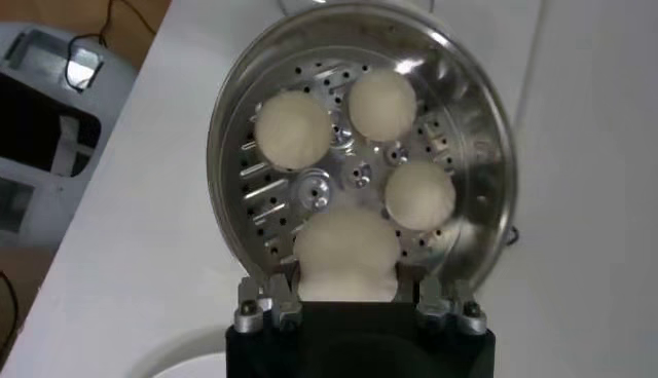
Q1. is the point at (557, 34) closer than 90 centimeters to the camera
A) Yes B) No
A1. A

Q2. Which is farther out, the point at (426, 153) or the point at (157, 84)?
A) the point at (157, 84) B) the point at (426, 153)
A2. A

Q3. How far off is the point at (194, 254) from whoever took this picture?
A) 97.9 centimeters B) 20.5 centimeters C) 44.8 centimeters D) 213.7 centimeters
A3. C

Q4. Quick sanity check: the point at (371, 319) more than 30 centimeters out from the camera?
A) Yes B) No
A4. B

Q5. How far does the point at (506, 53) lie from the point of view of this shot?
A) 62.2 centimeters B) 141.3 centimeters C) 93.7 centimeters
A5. A

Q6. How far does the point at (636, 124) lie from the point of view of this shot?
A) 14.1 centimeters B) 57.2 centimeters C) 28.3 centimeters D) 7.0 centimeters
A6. B

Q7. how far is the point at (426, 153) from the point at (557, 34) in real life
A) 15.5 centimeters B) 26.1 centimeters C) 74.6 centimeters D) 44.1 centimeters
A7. D

